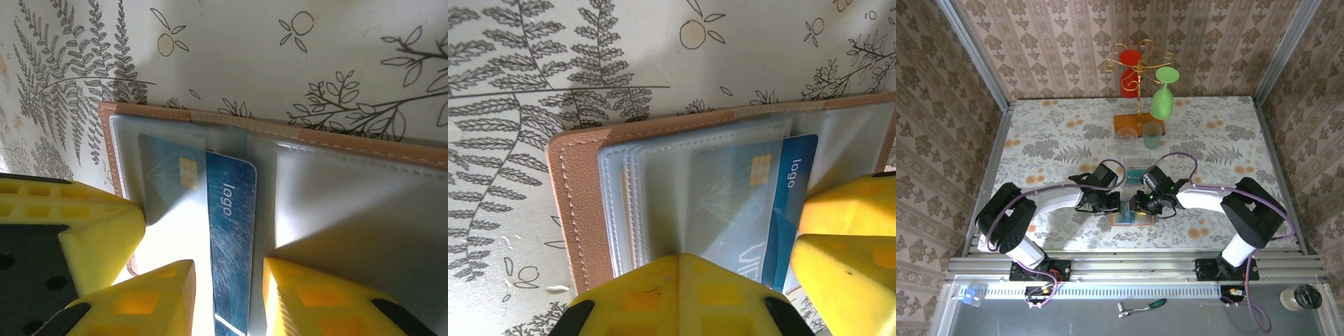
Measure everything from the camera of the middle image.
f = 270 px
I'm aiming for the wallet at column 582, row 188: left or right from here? Should be left.
